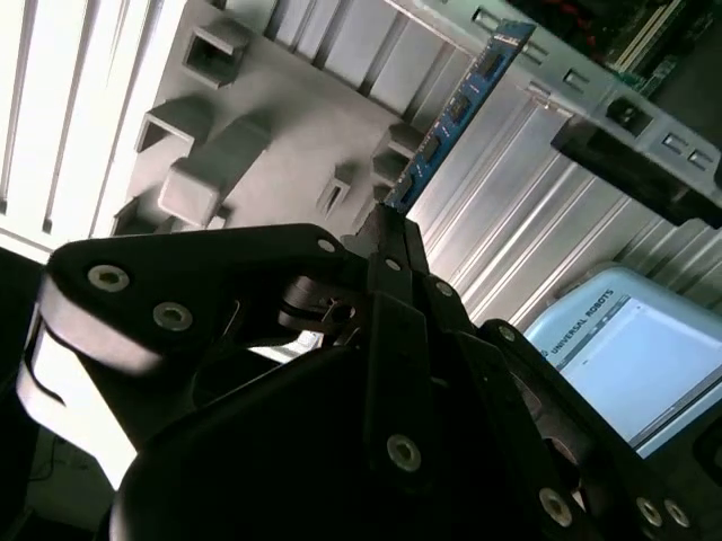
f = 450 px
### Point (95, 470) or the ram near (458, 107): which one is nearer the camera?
The ram near (458, 107), by the look of it.

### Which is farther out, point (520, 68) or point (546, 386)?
Point (520, 68) is the farther one.

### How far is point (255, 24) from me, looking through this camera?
322 millimetres or so.

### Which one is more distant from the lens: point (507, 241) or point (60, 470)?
Probably point (60, 470).

